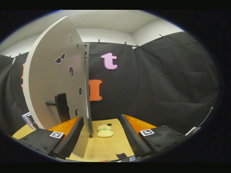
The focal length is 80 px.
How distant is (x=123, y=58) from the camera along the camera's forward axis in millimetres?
1081

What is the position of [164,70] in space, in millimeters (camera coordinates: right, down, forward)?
(602, -215, 857)

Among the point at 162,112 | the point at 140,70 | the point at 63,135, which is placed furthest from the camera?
the point at 140,70

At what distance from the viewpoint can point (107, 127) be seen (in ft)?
2.364

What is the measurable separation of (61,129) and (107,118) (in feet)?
3.469

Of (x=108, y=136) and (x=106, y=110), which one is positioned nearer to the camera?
(x=108, y=136)

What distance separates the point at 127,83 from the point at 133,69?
25.9cm

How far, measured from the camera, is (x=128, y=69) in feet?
3.644

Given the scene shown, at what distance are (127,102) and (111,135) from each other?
587mm

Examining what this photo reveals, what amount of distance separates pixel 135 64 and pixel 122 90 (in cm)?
47.6

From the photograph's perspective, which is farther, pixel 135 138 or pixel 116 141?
pixel 116 141

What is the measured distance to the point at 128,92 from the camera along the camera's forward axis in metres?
1.112

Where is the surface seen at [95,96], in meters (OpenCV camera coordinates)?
(-0.246, 0.139, 0.960)

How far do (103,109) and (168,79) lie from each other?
3.006 ft

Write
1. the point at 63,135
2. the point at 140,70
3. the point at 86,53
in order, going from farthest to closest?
1. the point at 140,70
2. the point at 86,53
3. the point at 63,135

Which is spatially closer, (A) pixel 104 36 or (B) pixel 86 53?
(B) pixel 86 53

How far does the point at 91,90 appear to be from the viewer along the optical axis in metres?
0.941

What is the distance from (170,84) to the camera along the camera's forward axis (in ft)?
2.625

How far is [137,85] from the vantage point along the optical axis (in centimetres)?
116.3

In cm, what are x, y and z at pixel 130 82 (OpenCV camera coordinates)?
(20.9, -6.0, 112.1)

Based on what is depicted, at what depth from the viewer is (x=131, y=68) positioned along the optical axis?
113.1cm

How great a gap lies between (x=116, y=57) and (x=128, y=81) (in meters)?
0.402

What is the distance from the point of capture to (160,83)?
35.57 inches
